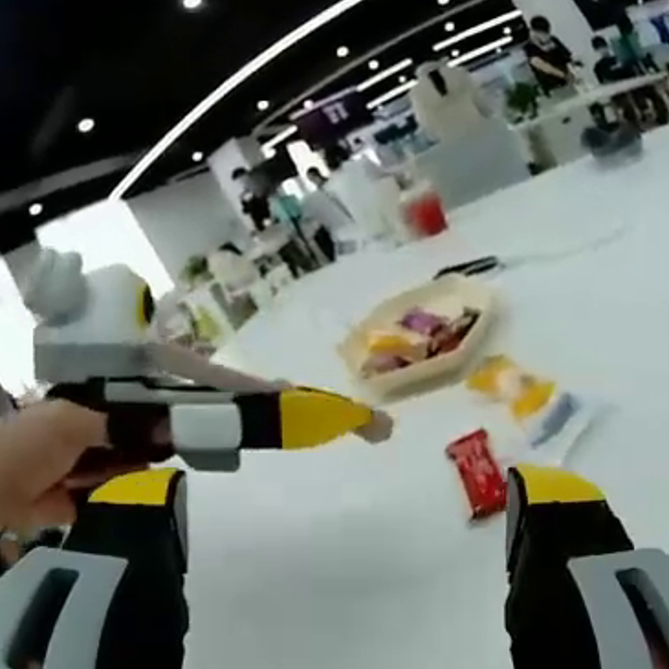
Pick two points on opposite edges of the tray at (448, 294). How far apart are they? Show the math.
Physical size ≈ 19.5 cm
Opposite edges: (349, 371), (498, 305)
Size in the image = √((498 − 349)² + (371 − 305)²) = 163 px
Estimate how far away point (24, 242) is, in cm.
360.8
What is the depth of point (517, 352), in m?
0.357
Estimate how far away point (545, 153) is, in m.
2.474
